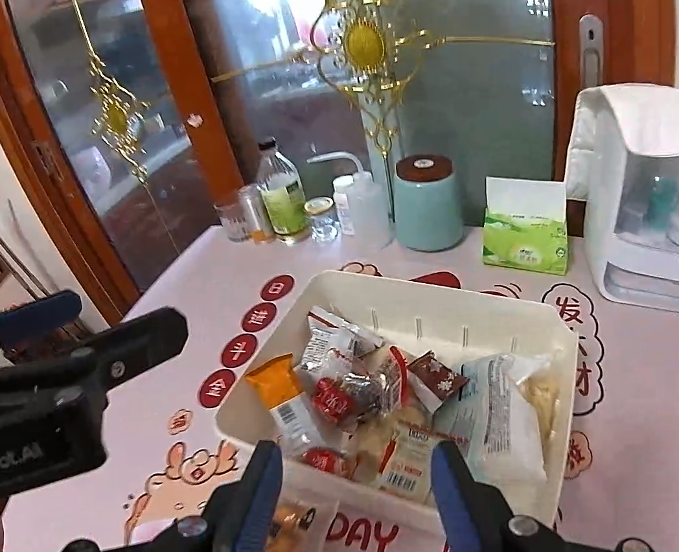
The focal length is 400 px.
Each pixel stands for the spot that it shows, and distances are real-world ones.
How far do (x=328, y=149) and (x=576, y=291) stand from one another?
487mm

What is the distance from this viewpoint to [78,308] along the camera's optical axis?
0.182 meters

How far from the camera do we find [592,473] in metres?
0.297

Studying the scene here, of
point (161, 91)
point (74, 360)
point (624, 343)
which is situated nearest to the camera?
point (74, 360)

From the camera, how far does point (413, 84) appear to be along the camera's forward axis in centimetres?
58.6

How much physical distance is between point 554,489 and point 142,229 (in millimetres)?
1164

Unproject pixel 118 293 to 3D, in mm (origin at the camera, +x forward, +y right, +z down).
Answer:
(1327, -827, 36)

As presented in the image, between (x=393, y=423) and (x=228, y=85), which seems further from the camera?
(x=228, y=85)

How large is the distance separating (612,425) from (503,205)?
13.84 inches

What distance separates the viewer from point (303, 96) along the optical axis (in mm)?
656

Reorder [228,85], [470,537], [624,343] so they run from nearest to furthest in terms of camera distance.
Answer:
[470,537] < [624,343] < [228,85]

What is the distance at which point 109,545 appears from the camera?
13.01 inches

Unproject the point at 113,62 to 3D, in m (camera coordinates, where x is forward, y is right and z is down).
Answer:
(0.737, -0.532, -0.537)

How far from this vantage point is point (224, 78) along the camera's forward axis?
26.37 inches

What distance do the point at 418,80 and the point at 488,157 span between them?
0.174m

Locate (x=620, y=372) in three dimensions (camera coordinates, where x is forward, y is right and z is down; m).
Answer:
(0.379, 0.338, 0.101)

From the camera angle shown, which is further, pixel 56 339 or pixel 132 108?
pixel 56 339

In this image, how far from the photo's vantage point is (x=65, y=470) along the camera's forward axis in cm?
7.1

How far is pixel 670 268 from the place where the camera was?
37.5 centimetres

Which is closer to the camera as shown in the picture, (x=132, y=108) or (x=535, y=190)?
(x=535, y=190)

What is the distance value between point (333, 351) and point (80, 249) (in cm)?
118.5

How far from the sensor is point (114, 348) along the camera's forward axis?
4.21 inches

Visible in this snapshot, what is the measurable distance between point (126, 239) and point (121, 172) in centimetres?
26.1
